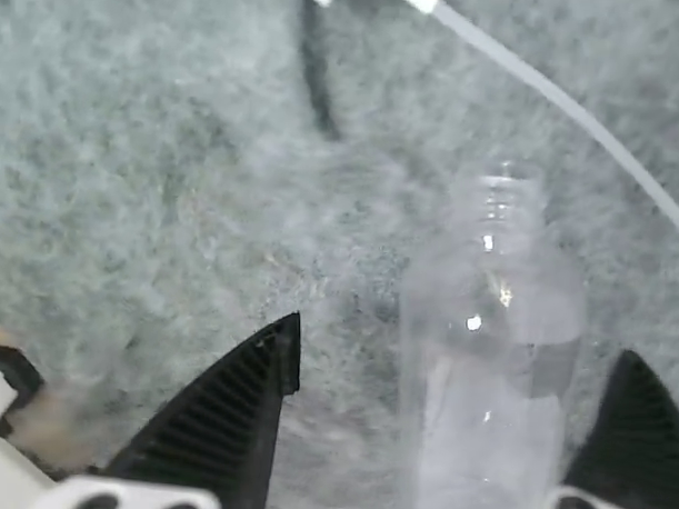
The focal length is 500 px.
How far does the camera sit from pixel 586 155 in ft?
0.396

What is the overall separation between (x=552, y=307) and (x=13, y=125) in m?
0.146

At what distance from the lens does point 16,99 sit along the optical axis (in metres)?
0.121

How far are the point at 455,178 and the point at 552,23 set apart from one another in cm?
4.0

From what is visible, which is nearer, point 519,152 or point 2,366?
point 519,152

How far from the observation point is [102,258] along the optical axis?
5.41 inches

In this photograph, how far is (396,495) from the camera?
0.555 feet

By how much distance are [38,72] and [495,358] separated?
0.452ft

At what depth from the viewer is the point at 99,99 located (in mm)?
120

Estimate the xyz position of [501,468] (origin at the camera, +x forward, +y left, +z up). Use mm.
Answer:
(159, -52, -68)

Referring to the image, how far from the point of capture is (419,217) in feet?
0.423

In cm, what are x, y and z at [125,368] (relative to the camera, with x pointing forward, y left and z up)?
(15.2, 6.4, -3.4)

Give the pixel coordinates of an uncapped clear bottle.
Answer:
(489, 308)

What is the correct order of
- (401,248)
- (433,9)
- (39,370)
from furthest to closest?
(39,370), (401,248), (433,9)

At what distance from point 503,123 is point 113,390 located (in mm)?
135

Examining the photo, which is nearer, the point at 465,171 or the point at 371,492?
the point at 465,171

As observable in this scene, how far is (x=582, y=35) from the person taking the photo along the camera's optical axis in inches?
4.32

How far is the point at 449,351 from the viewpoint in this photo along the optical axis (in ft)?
0.474
